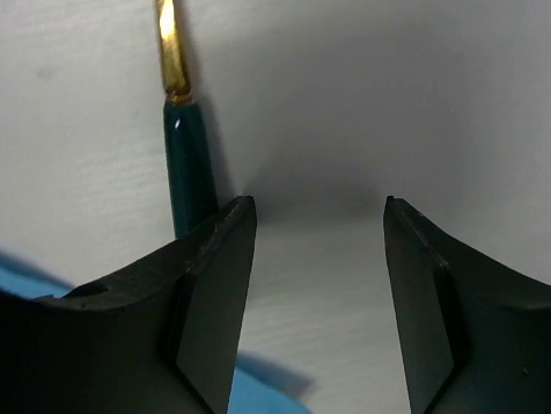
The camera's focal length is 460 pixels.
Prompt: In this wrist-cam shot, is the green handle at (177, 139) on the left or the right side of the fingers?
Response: Left

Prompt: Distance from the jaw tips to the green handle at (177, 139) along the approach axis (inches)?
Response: 0.3 inches

